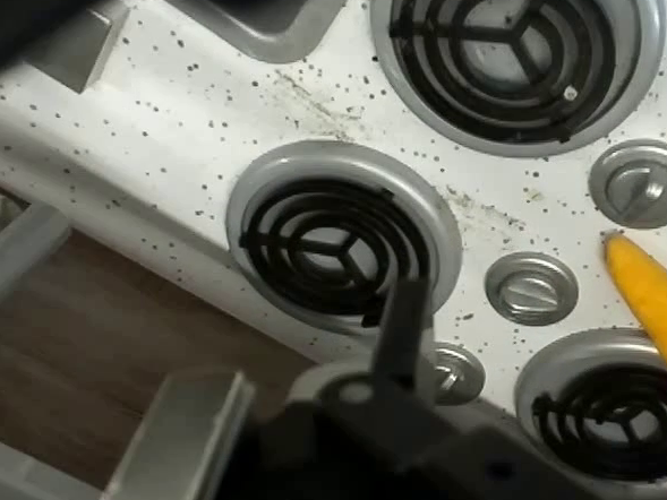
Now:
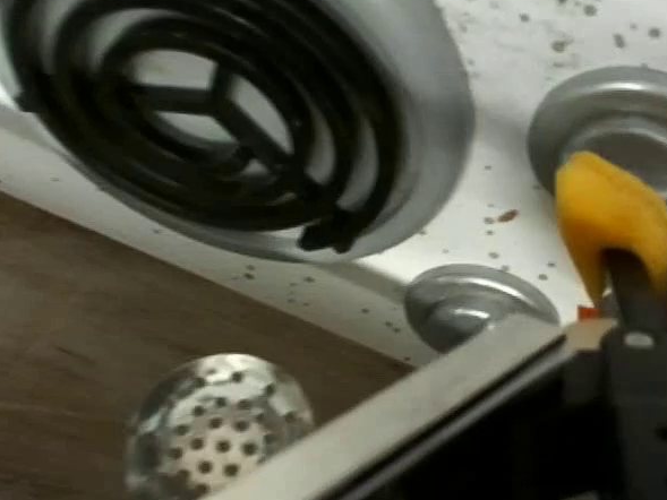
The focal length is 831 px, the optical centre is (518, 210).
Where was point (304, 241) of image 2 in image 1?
[363, 323]
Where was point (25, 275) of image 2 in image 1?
[190, 333]
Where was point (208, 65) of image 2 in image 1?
[345, 233]
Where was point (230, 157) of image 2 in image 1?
[340, 278]
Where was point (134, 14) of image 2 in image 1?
[312, 209]
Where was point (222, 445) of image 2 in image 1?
hidden
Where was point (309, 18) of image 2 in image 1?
[401, 221]
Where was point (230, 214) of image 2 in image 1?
[327, 306]
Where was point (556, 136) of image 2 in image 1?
[499, 279]
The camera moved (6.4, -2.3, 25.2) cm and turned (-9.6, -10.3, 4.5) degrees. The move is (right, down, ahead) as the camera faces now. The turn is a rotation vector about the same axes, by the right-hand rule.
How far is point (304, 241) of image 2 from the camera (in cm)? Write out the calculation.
Same point in image 1: (363, 323)
Lens distortion: small
With the camera's turn undone = (363, 323) rotated by (9.6, 10.3, -4.5) degrees = (519, 188)
Parallax in x = 519 − 304 = 215 px
Pixels from centre = 519 − 518 = 1 px
Depth = (focal length × move right − pixels from centre × move ahead) / parallax = (831 × 6.4 − 1 × 25.2) / 215 = (5318.4 − 25.2) / 215 = 5293.2 / 215 = 24.6 cm
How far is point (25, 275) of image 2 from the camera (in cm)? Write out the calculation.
Same point in image 1: (190, 333)
Lens distortion: small
With the camera's turn undone = (190, 333) rotated by (9.6, 10.3, -4.5) degrees = (360, 208)
Parallax in x = 360 − 25 = 335 px
Pixels from centre = 360 − 518 = -158 px
Depth = (focal length × move right − pixels from centre × move ahead) / parallax = (831 × 6.4 − (-158) × 25.2) / 335 = (5318.4 − (-3981.6)) / 335 = 9300 / 335 = 27.8 cm
